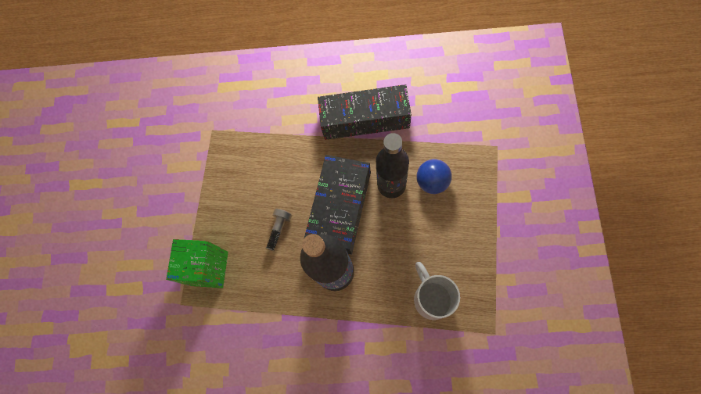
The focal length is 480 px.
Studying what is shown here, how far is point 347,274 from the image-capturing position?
85.6 cm

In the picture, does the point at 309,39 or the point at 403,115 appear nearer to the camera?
the point at 403,115

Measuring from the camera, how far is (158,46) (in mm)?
1853

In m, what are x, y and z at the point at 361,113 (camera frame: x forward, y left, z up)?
(0.977, -0.021, 0.168)

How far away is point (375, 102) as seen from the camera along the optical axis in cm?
98.2

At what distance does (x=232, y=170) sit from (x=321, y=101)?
0.241 meters

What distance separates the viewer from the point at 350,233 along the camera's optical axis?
917 millimetres

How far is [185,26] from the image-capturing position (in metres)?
1.869

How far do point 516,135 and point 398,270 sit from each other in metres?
0.377

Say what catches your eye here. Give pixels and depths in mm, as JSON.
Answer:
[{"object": "bottle", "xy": [392, 167], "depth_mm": 840}, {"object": "bolt", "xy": [278, 227], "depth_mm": 966}, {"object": "box", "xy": [339, 199], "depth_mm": 937}]

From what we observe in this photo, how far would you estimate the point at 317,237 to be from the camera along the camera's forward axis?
2.217 ft

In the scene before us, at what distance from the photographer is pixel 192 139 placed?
1.065 meters

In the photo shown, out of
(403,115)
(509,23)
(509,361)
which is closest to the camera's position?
(509,361)

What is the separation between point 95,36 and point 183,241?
1412mm

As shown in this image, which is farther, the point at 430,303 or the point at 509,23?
the point at 509,23

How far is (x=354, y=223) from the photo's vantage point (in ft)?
3.026

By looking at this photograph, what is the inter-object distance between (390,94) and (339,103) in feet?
0.345

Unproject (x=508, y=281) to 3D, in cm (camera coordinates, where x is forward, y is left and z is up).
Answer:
(93.3, -30.5, -16.4)
